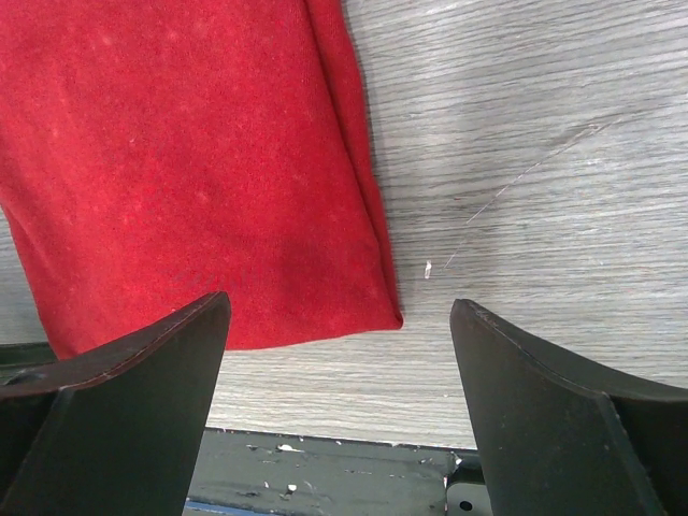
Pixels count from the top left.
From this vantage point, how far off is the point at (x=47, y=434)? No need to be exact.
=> Close to 0.06 m.
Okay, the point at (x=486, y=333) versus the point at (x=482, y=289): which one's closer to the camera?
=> That would be the point at (x=486, y=333).
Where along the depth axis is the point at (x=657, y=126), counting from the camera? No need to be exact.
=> Roughly 0.15 m from the viewpoint.
